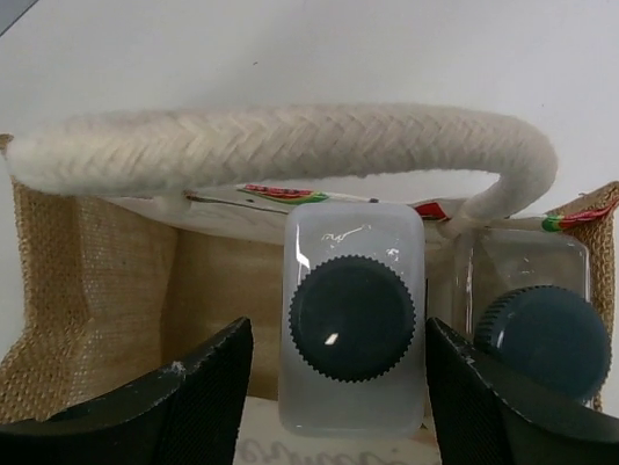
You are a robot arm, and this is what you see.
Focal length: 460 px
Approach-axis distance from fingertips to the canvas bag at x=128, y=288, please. The canvas bag: 1.8 inches.
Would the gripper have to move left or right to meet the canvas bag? Confirmed: left.
